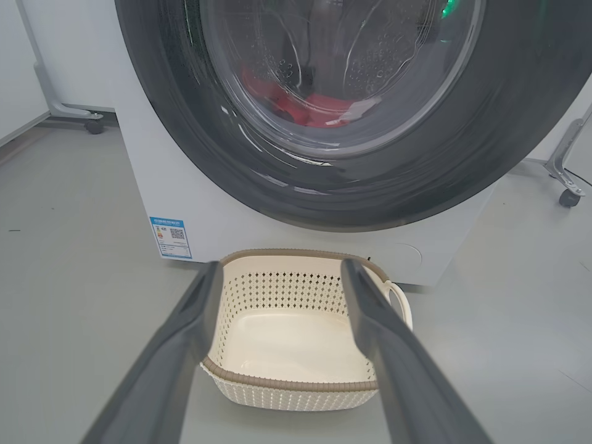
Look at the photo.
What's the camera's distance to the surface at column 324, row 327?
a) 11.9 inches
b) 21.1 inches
b
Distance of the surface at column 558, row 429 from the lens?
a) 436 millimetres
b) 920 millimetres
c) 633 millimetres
a
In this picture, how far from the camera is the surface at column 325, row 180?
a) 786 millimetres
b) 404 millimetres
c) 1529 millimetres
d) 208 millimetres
b
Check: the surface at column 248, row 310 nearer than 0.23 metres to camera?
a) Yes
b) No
b
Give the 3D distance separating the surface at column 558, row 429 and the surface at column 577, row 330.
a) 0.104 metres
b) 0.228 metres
b
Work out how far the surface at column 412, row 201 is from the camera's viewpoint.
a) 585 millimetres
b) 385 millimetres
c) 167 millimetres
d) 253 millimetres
b
